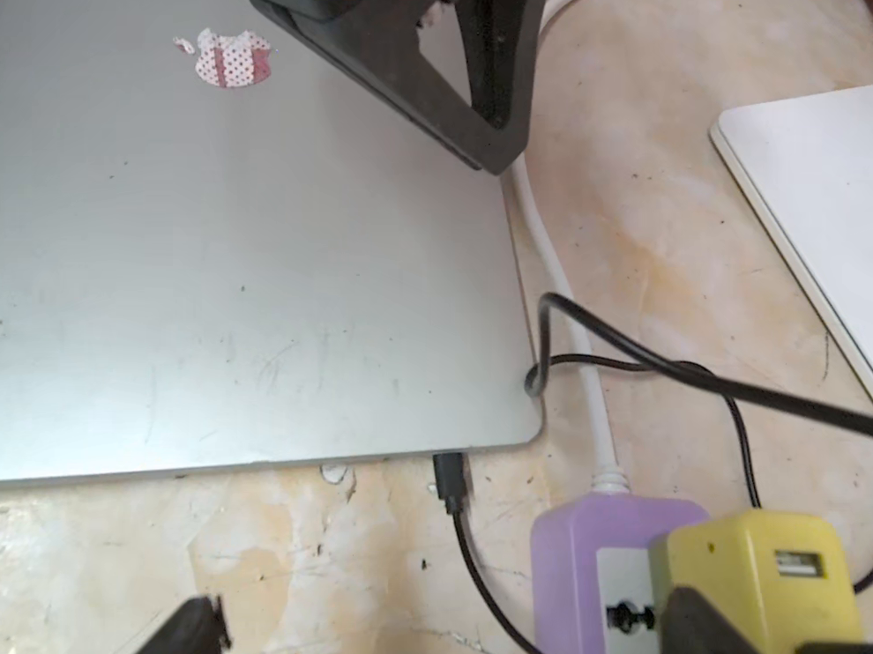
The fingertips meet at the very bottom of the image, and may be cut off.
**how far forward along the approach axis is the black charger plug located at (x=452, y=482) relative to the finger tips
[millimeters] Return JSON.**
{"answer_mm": 86}

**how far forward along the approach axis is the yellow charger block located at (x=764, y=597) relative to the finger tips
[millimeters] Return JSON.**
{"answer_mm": 28}

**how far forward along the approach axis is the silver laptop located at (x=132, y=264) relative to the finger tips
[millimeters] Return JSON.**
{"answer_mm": 119}

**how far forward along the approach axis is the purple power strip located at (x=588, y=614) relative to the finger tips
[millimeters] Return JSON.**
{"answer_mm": 49}

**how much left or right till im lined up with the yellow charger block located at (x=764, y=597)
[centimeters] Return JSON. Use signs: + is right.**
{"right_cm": 7.2}

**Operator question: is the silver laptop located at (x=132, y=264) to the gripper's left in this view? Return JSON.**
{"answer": true}

